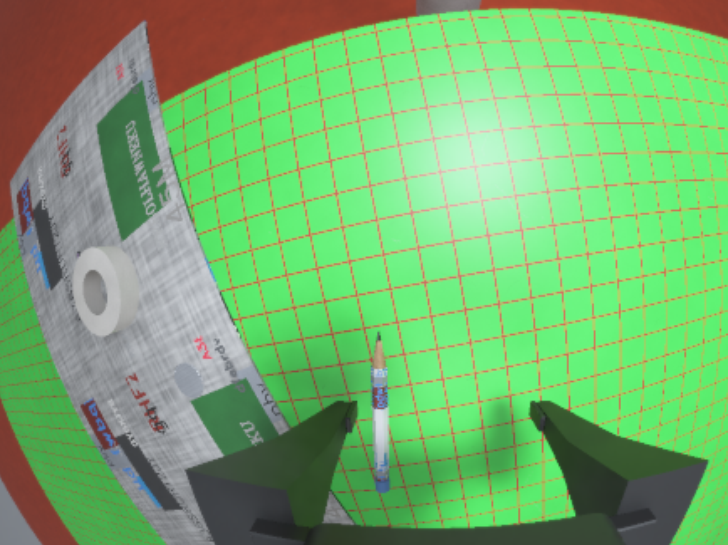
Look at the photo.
The distance from the surface at x=447, y=89 to the coin at x=188, y=379 is two hundred forty millimetres.
The distance from the pencil at x=379, y=418 to the surface at x=537, y=307 is one hundred nine millimetres.
The distance from the surface at x=344, y=128 to the surface at x=685, y=344 is two hundred fifty-five millimetres.
The distance from the surface at x=334, y=482 to the surface at x=448, y=374 is one hundred eleven millimetres.
The z-distance from the camera to the surface at x=447, y=89 is one hundred seventy-two millimetres.
